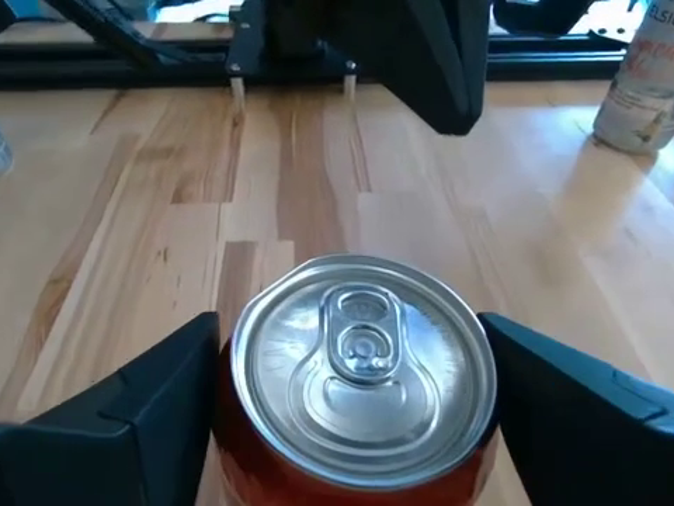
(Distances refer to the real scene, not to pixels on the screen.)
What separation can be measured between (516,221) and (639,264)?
7.7 cm

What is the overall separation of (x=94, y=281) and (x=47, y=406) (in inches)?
3.12

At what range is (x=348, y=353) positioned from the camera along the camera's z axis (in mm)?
92

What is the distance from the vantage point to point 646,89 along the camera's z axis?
0.345 meters

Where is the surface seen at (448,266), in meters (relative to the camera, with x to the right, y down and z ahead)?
(0.068, 0.008, 0.285)

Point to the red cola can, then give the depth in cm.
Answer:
[350, 380], 8.8 cm

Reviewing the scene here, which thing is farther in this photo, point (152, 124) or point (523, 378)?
point (152, 124)

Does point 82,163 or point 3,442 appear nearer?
point 3,442

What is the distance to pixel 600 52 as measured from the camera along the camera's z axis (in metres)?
0.481

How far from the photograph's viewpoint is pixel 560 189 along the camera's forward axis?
1.126 ft

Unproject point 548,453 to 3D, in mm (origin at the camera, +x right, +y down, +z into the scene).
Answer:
(35, 34, 78)

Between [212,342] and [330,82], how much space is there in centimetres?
40.3

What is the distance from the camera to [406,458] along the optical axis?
81 millimetres

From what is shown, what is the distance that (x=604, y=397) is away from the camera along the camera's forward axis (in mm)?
67

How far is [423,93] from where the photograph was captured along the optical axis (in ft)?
0.452

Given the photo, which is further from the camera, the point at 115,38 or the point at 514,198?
the point at 115,38

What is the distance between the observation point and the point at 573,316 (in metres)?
0.261
